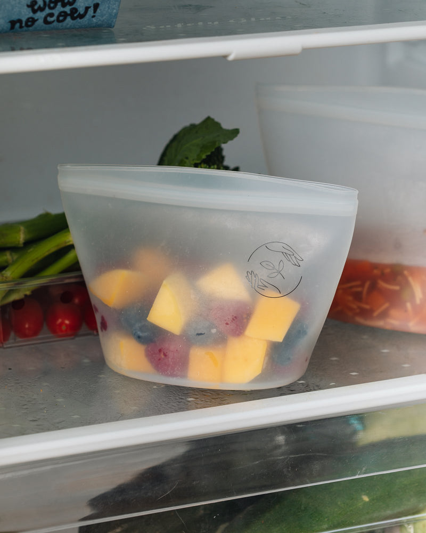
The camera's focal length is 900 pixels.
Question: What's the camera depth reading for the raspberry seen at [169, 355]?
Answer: 49.4 centimeters

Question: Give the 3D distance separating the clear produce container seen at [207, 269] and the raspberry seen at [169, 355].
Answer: 5.6 centimeters

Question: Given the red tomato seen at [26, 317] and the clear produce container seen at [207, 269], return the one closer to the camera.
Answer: the clear produce container

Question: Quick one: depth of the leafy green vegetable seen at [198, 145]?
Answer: 54.9 centimeters

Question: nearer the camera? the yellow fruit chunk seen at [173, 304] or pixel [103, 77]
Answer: the yellow fruit chunk seen at [173, 304]

